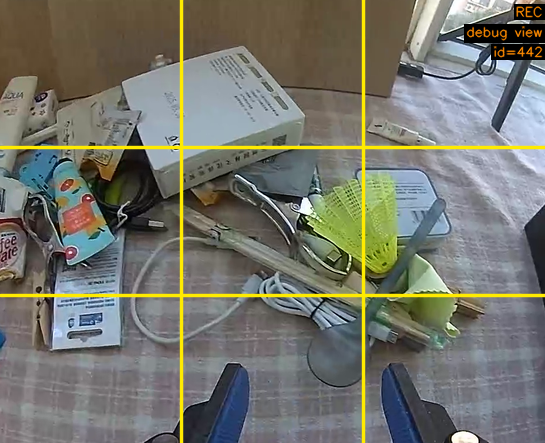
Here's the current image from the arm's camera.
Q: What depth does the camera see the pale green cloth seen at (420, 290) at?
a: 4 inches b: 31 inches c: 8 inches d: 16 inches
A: c
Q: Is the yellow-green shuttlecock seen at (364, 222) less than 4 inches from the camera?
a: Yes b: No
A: b
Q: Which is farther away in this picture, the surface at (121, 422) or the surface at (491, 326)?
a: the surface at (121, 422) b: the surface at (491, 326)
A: b
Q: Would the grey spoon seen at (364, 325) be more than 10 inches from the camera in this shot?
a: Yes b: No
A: b
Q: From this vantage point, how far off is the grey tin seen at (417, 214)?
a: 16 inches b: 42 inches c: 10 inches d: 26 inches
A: c
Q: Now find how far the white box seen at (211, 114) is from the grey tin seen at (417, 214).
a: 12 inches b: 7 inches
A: b
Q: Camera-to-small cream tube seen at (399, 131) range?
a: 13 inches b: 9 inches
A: a
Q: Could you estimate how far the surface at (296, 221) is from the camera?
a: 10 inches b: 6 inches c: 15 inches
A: a
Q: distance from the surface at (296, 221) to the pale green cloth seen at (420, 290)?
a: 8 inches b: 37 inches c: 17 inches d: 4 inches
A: d
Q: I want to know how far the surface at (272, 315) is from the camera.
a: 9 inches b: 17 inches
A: a
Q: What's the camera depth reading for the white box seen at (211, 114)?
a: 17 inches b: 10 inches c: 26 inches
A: b
